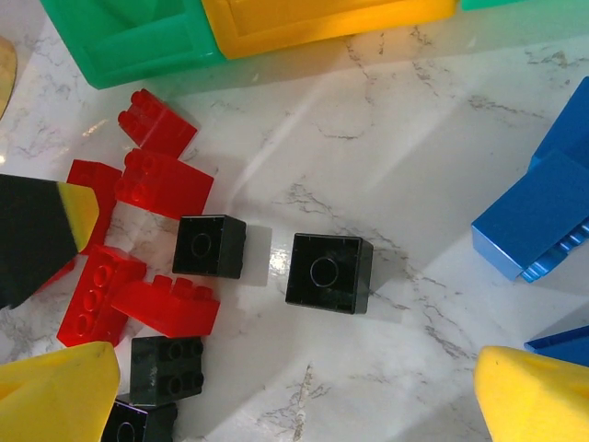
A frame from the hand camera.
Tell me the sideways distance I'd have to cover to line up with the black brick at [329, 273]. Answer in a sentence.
Compared with the fingertips, the black brick at [329, 273] sits off to the side by 0.5 inches right.
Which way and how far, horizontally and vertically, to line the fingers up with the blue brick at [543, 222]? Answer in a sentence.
In the wrist camera view, aligning the jaws with the blue brick at [543, 222] takes a move of 2.7 inches right and 1.2 inches up.
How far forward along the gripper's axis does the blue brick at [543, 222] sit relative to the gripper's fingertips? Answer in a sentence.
The fingertips would draw level with the blue brick at [543, 222] after a forward move of 0.9 inches.
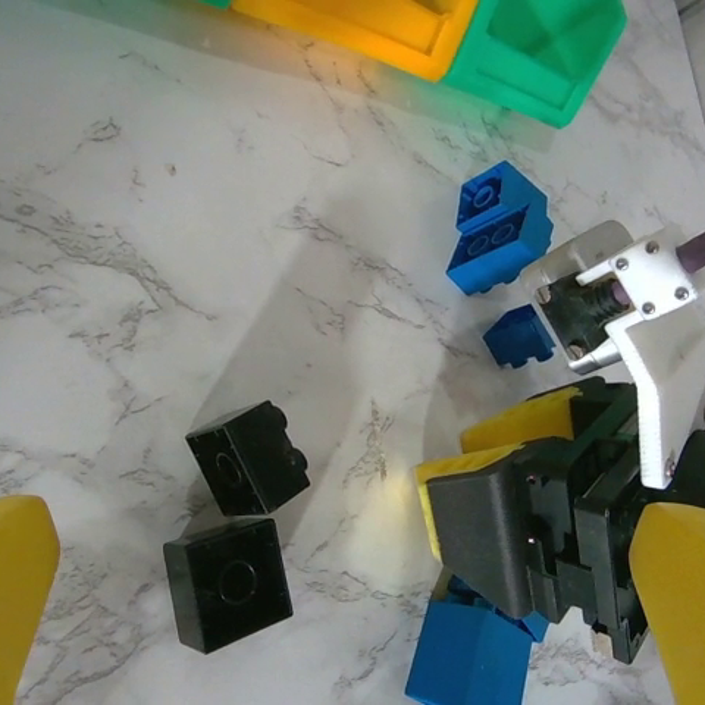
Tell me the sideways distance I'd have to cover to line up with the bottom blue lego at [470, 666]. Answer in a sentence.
Compared with the fingertips, the bottom blue lego at [470, 666] sits off to the side by 1.9 inches right.
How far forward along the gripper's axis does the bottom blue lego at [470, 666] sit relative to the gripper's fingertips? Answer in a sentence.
The fingertips would draw level with the bottom blue lego at [470, 666] after a forward move of 2.5 inches.
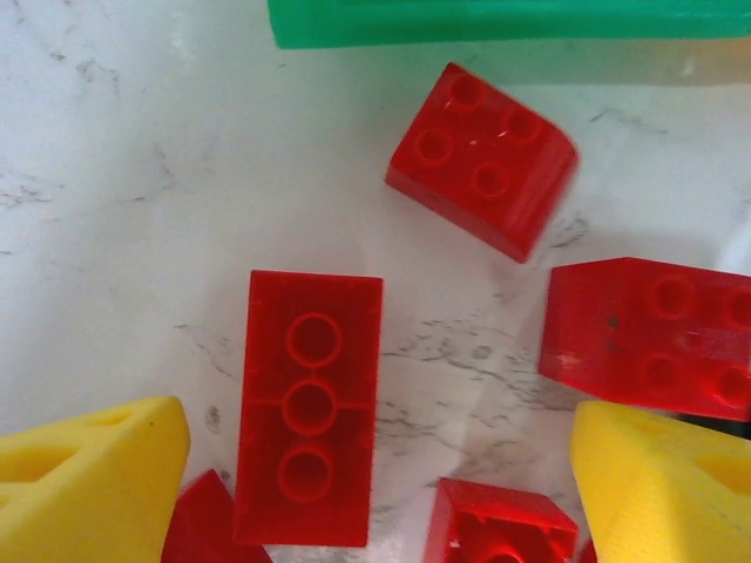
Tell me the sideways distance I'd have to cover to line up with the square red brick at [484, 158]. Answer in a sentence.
Compared with the fingertips, the square red brick at [484, 158] sits off to the side by 1.0 inches right.
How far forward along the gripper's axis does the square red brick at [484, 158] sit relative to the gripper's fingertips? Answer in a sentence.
The fingertips would draw level with the square red brick at [484, 158] after a forward move of 1.9 inches.
